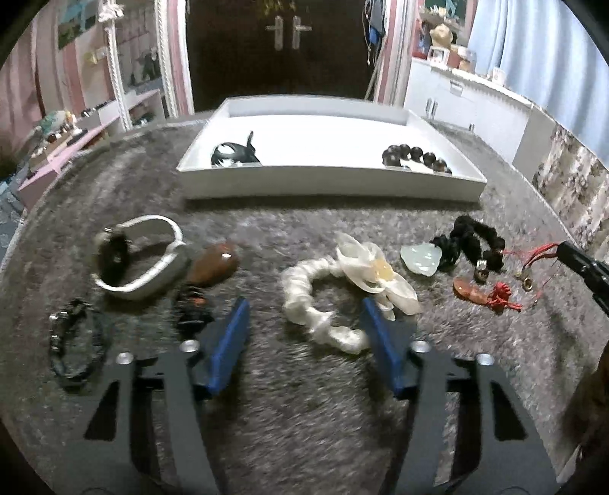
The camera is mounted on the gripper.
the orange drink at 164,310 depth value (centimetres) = not in the image
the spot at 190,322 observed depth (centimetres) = 11.6
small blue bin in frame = nope
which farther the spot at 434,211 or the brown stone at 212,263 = spot at 434,211
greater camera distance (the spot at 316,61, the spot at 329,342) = spot at 316,61
